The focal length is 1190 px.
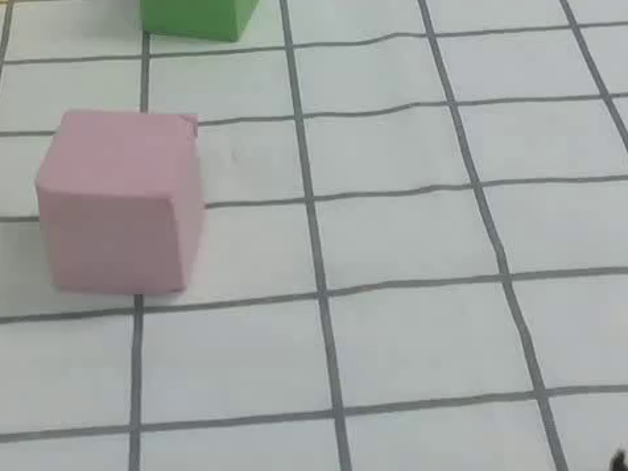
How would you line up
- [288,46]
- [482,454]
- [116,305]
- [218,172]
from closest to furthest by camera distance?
1. [482,454]
2. [116,305]
3. [218,172]
4. [288,46]

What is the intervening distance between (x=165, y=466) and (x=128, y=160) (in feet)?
0.26

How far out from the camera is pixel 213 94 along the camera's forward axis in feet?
1.25

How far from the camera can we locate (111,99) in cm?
37.9

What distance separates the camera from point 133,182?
0.29 m

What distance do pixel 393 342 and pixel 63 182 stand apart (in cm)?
9.0

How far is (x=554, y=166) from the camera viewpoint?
345 millimetres

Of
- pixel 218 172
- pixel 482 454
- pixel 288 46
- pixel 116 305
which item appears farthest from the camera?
pixel 288 46

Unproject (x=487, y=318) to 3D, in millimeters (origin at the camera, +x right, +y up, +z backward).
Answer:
(43, -21, -300)

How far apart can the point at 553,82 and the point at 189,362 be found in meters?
0.15

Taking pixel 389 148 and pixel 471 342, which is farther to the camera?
pixel 389 148

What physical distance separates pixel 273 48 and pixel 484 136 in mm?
82

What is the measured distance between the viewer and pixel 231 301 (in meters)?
0.31

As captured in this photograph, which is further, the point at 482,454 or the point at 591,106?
the point at 591,106

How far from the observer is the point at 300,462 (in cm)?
26.8

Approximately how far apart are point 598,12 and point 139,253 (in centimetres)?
19.1

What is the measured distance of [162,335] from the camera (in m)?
0.30

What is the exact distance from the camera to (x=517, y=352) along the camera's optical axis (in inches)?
11.48

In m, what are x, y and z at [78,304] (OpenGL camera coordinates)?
(-0.061, -0.018, -0.310)

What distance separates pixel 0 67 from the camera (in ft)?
1.29

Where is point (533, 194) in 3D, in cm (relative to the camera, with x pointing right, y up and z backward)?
(6.1, 1.1, -33.6)

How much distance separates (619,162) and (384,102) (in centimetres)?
7.4
